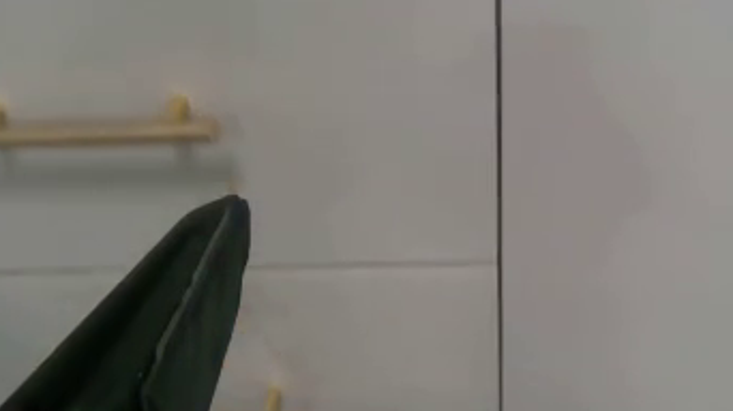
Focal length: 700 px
Measured from the camera, the surface at (560, 279) is 14 inches away.
Between the surface at (500, 168) and the surface at (174, 31), the distance is 6 inches.
Relative to the camera, the surface at (401, 86) sits at a depth of 12 inches.
